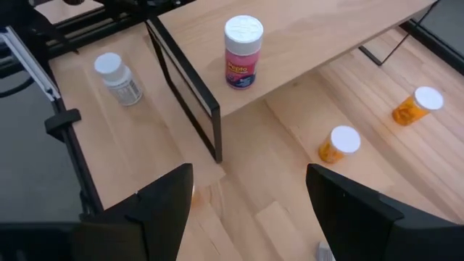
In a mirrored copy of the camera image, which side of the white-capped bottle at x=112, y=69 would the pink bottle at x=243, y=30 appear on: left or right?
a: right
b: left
b: left
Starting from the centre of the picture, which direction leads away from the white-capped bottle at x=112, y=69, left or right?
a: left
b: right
b: right
